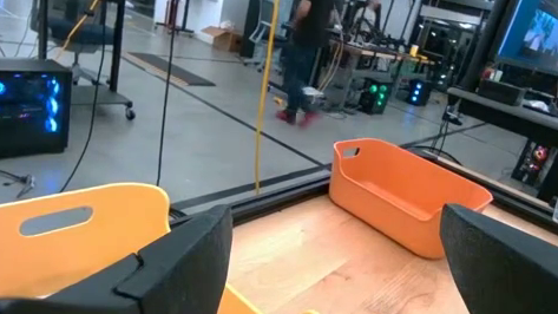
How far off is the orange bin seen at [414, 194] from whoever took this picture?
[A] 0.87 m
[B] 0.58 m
[B] 0.58 m

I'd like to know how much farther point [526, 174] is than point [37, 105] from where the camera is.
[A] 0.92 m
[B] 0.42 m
[A] 0.92 m

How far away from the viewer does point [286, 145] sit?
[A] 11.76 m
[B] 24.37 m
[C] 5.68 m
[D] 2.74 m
[D] 2.74 m

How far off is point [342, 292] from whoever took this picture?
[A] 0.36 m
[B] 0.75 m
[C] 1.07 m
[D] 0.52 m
[A] 0.36 m

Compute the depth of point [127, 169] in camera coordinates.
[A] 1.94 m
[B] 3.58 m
[A] 1.94 m

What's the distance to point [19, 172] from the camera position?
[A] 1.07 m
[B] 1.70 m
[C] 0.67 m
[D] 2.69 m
[B] 1.70 m

